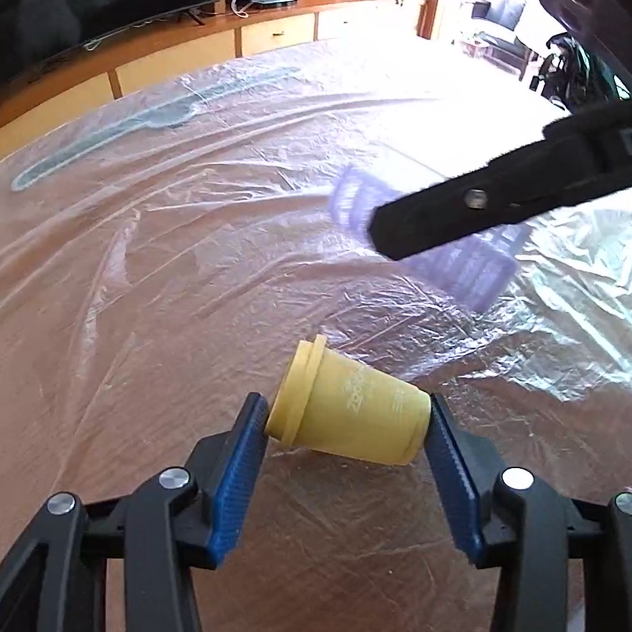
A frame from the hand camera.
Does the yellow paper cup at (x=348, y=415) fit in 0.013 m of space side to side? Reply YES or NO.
NO
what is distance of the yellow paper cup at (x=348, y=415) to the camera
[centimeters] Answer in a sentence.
From the viewpoint of this photo, the yellow paper cup at (x=348, y=415) is 10.7 cm away.
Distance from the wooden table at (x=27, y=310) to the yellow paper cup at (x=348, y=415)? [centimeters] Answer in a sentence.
Going straight from the yellow paper cup at (x=348, y=415) to the wooden table at (x=27, y=310) covers 16.3 cm.
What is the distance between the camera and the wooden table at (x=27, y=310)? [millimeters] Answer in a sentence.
The distance between the lens and the wooden table at (x=27, y=310) is 147 mm.
